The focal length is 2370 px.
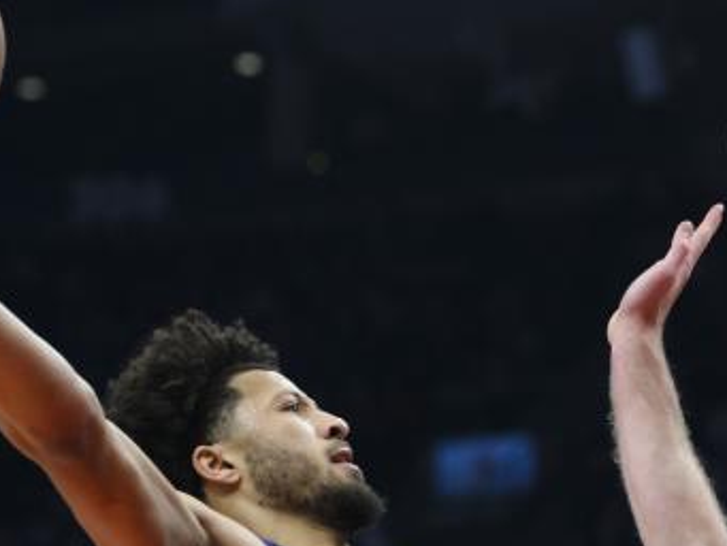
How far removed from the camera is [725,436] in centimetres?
2222

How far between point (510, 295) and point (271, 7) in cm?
416

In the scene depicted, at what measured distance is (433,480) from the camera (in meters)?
24.8

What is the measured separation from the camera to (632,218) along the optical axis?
25955mm

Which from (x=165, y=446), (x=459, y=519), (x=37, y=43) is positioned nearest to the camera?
(x=165, y=446)

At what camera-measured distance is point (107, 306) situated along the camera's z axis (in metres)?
27.2

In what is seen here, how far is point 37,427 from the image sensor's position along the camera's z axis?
348 centimetres

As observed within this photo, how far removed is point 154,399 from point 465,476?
2050cm

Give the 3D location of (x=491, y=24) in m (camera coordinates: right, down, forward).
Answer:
(1.35, -2.62, 25.08)

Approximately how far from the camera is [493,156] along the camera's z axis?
2750 centimetres

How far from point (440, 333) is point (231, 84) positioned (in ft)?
19.4

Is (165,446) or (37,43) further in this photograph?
(37,43)

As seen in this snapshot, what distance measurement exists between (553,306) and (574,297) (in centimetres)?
26

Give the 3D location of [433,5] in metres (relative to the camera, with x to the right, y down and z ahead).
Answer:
(0.73, -2.77, 24.70)

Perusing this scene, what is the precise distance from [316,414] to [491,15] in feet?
68.0

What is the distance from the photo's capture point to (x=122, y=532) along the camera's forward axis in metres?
3.62

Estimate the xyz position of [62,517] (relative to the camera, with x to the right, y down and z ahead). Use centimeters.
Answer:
(-316, 257, 2501)

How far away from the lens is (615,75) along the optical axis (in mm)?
26530

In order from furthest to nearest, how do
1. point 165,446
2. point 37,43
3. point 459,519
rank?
point 37,43
point 459,519
point 165,446

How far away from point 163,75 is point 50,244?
11.0ft

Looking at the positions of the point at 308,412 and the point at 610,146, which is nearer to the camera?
the point at 308,412

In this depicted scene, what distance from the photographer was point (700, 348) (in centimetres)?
2375
